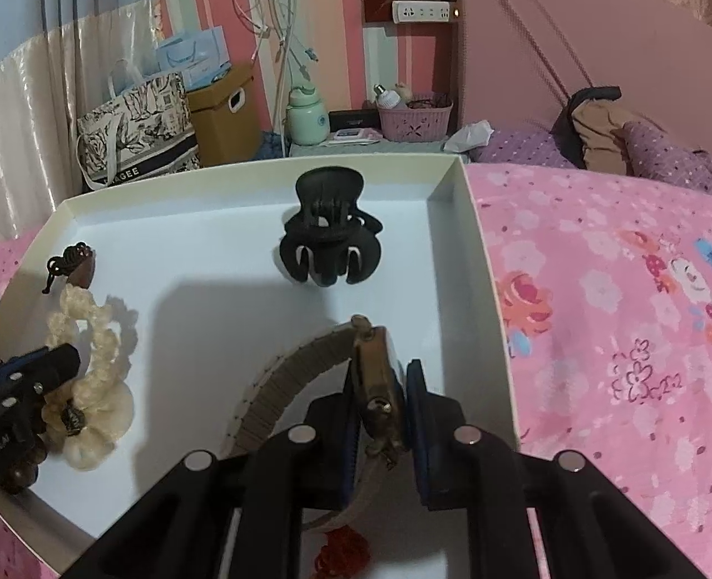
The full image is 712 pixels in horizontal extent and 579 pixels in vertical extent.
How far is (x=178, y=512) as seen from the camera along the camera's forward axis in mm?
51

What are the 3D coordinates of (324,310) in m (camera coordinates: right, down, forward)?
(-0.016, 0.010, 0.166)

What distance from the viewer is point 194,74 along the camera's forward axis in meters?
0.606

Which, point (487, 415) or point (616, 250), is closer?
point (487, 415)

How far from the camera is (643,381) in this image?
114 mm

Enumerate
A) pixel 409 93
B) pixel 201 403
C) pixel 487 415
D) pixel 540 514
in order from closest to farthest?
pixel 540 514 < pixel 487 415 < pixel 201 403 < pixel 409 93

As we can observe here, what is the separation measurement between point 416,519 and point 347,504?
6.2cm

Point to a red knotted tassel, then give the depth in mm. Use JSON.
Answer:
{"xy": [339, 554], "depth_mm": 91}

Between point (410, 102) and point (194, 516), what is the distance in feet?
3.201

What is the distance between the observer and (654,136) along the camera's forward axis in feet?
1.641

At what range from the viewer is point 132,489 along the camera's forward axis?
0.380 ft

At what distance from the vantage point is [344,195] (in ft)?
0.487

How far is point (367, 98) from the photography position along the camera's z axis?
874 mm

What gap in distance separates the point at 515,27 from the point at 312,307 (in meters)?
0.852

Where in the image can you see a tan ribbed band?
(292, 376)

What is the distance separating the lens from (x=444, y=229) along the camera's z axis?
0.619 feet

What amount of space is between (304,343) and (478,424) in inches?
2.87

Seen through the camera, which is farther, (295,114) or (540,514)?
(295,114)

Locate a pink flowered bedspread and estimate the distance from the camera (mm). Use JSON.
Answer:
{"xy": [659, 332], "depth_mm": 124}

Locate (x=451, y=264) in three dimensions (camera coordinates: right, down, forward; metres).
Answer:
(0.049, -0.013, 0.172)
